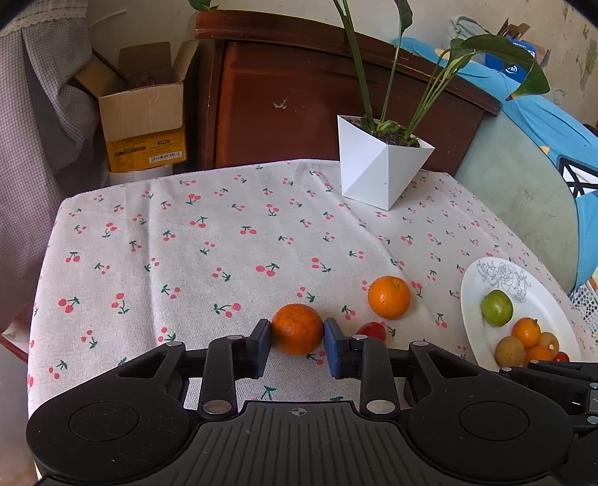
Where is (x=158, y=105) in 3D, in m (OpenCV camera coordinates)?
(-0.197, -0.212, 0.310)

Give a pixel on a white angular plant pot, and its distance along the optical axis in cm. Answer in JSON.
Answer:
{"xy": [381, 172], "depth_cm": 27.0}

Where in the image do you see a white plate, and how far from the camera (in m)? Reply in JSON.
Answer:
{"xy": [471, 299], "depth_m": 0.215}

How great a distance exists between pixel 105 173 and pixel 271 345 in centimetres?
39.3

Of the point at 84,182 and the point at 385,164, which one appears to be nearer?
the point at 385,164

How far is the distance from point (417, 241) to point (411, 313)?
0.102 metres

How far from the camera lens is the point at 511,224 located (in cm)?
39.7

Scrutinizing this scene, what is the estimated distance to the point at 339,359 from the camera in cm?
10.4

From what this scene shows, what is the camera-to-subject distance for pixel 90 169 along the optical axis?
323mm

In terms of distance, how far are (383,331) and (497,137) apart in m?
0.457

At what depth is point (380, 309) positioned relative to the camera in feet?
0.631

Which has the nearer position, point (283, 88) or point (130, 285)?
point (130, 285)

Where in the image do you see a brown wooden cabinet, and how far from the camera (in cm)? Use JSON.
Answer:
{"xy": [284, 94], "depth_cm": 25.8}

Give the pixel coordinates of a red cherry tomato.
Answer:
(372,331)

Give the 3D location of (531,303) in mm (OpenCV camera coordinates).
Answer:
(272, 53, 243)

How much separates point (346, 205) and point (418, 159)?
98 millimetres

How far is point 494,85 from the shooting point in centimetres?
35.1

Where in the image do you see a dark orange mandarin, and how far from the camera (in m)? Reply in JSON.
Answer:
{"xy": [297, 327], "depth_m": 0.145}

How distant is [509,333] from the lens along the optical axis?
0.207 metres

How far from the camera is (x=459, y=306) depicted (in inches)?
8.92

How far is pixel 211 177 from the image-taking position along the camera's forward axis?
0.924 feet

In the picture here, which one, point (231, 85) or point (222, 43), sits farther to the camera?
point (231, 85)

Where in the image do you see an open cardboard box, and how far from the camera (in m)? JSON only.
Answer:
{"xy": [146, 123], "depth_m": 0.317}
